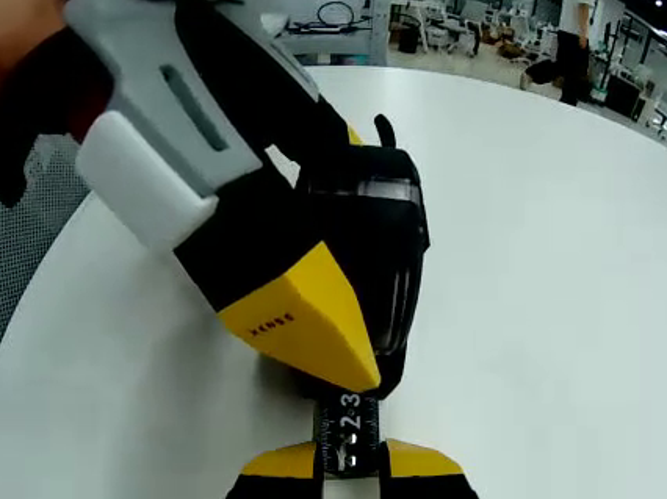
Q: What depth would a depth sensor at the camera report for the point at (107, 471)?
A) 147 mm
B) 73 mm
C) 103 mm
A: C
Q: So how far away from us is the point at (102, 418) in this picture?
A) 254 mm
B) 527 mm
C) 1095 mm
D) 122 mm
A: D
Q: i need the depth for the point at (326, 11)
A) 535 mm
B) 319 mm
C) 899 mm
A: C
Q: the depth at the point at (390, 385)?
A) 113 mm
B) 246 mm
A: A
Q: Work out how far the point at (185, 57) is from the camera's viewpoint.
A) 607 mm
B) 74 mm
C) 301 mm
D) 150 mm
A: B
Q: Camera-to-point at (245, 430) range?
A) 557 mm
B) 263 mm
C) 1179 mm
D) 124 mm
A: D
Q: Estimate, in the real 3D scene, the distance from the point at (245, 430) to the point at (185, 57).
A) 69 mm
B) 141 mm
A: B
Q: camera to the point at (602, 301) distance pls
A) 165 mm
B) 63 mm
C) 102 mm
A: A
